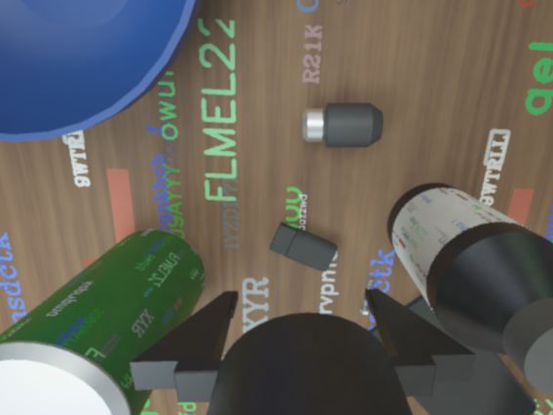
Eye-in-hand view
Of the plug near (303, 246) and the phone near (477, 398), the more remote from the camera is the phone.
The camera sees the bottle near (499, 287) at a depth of 12.2 centimeters.
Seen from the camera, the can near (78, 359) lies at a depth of 12.8 centimeters.
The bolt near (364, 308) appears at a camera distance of 24.4 centimeters.
